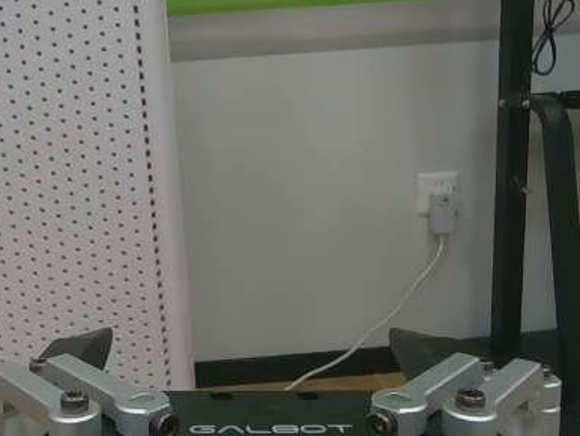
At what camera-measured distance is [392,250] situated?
1266mm

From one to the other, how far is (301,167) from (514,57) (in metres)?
0.428

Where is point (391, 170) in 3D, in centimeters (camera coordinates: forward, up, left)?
(122.5, 9.6, -20.1)

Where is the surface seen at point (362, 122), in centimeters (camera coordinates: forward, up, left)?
(119.3, 19.0, -14.1)

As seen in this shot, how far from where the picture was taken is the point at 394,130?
3.959ft

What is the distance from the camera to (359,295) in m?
1.278

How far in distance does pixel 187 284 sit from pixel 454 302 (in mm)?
774

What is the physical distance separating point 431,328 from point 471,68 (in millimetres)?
548

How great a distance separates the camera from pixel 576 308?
0.997 metres

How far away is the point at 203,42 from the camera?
3.633 feet

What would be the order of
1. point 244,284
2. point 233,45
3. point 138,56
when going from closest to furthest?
point 138,56, point 233,45, point 244,284

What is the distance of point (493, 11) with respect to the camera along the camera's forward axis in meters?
1.179

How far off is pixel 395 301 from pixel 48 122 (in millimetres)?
883

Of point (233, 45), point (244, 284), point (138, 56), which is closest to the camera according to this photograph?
point (138, 56)

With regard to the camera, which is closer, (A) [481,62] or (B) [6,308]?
(B) [6,308]

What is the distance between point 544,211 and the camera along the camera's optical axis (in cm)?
129.4

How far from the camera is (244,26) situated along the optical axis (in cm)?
111.3

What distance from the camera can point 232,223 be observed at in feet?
3.934

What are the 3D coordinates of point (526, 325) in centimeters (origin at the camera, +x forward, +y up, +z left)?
(134.4, -23.1, -50.6)

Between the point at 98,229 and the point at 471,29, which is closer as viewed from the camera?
the point at 98,229

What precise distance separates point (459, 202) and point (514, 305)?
228 millimetres

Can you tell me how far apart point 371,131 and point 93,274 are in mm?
711

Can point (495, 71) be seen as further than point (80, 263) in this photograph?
Yes
